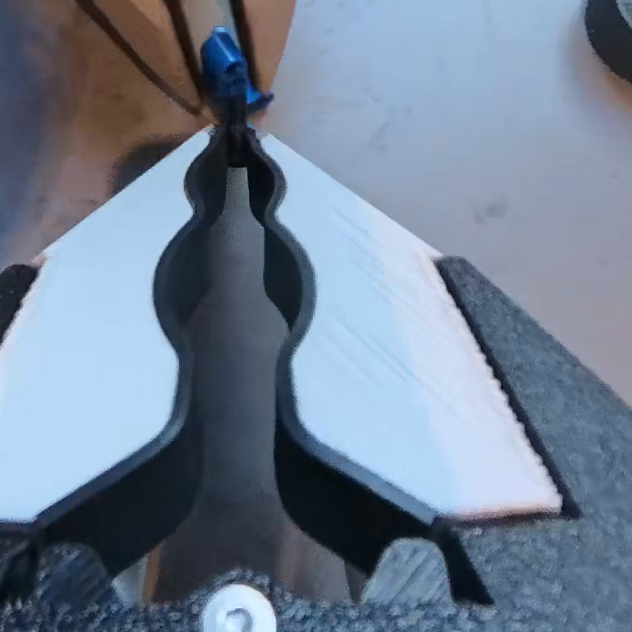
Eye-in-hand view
**Question:** Depth estimate for the pale counter @ x=521, y=269, please. In inches, please. Write numbers in words.
**Answer:** six inches

**Question:** Need depth of the surface at x=445, y=12 from the camera. In inches, please. Write numbers in words.
**Answer:** seven inches

**Question:** Given the surface at x=242, y=376 and the surface at x=128, y=424, return the one farther from the camera.
**Answer:** the surface at x=242, y=376

**Question:** Please tell me the depth of the surface at x=27, y=60 as seen from the camera. In inches, please. Write numbers in words.
**Answer:** six inches

**Question:** How far away does the surface at x=492, y=315 sit from the point where this was shot (inches)? Write numbers in words.
**Answer:** four inches

**Question:** Depth to the surface at x=325, y=332, please. In inches, please. Write numbers in words.
**Answer:** three inches

**Question:** Please report the distance between the lens and the surface at x=290, y=249. In inches, please. Write numbers in words.
**Answer:** four inches

